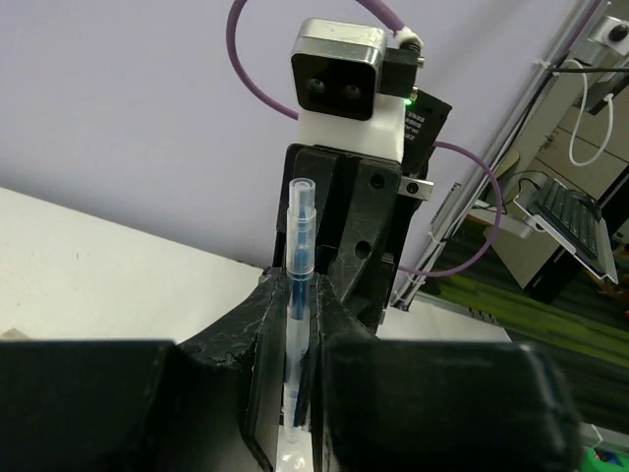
Q: Which of these two is further from the camera: the spot at pixel (70, 134), the spot at pixel (607, 64)?
A: spot at pixel (70, 134)
Q: Looking at this photo, would you say the spot at pixel (97, 255) is nearer to the camera than the spot at pixel (543, 132)?
A: yes
Q: How far from the camera would you say the spot at pixel (226, 54) is (cm)? Leave out the unit.
A: 63.9
Q: Compute the depth of the spot at pixel (37, 258) in camera coordinates. Measure in cm. Leave out the unit.
A: 62.2
Q: Could you estimate how far the spot at pixel (579, 335) is from the camera (cm)? Leave out the unit.
A: 285.1
Q: Kindly provide the distance between the spot at pixel (579, 335) and the spot at pixel (37, 258). Measure in cm. Leave out the unit.
A: 336.8
Q: Work out how far the spot at pixel (226, 54) is from the spot at pixel (70, 134). Measure in cm. Leave out the unit.
A: 33.9
